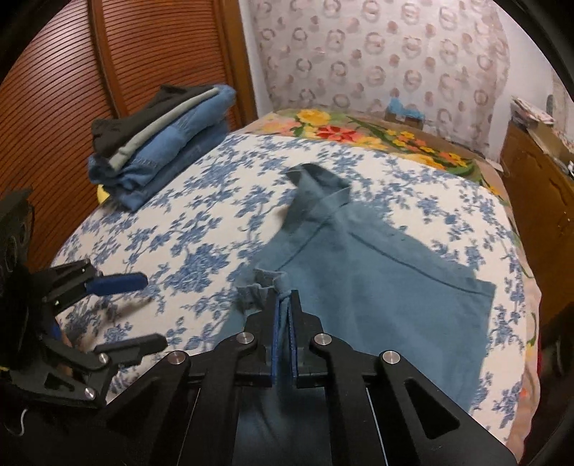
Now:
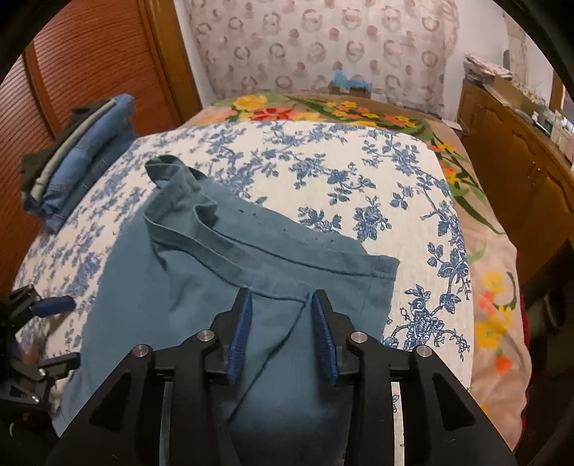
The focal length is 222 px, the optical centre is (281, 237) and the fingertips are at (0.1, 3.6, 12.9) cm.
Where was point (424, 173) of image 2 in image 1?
[499, 224]
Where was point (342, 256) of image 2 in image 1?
[467, 280]
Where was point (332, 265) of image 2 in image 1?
[462, 285]
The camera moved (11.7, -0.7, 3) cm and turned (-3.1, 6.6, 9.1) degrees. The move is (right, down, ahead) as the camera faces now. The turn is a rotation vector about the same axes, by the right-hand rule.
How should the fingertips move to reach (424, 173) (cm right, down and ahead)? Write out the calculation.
In image 1: (499, 224)
Lens distortion: too large to triangulate
Depth by eye ≈ 18.7 cm
Right of the camera ≈ 14.8 cm
Down from the camera ≈ -6.7 cm
From the fingertips = (right, down, depth) − fingertips = (14.8, -6.7, 18.7) − (0.1, 3.6, 12.9) = (14.7, -10.3, 5.8) cm
Would closing now pinch that exact spot? no
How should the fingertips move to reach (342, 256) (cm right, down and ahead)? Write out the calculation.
In image 1: (467, 280)
Lens distortion: too large to triangulate
Depth by eye ≈ 13.6 cm
Right of the camera = (x − centre x) × depth ÷ focal length = (342 − 281) × 13.6 ÷ 222 = 3.7 cm
Down from the camera = (y − centre y) × depth ÷ focal length = (256 − 237) × 13.6 ÷ 222 = 1.2 cm
From the fingertips = (right, down, depth) − fingertips = (3.7, 1.2, 13.6) − (0.1, 3.6, 12.9) = (3.6, -2.4, 0.7) cm
Would closing now pinch that exact spot? no
